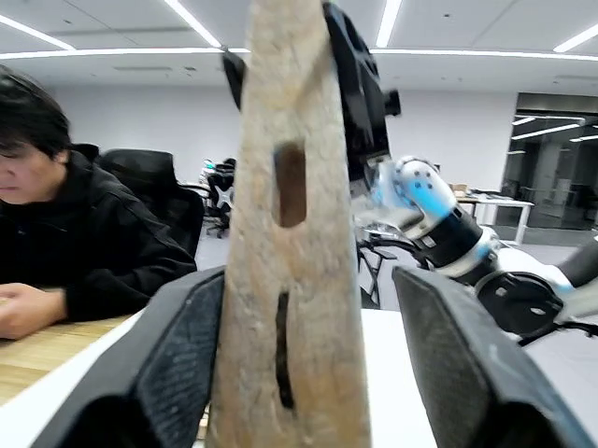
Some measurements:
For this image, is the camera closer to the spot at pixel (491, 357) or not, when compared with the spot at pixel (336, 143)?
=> yes
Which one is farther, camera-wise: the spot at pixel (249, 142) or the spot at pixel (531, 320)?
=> The spot at pixel (531, 320) is the more distant one.
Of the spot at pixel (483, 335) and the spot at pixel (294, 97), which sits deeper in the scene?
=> Farther: the spot at pixel (294, 97)
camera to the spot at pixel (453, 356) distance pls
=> It's 6.1 centimetres away.
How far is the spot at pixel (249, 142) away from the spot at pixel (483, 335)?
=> Approximately 9.1 centimetres.
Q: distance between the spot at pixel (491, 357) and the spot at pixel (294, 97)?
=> About 10.4 centimetres apart.
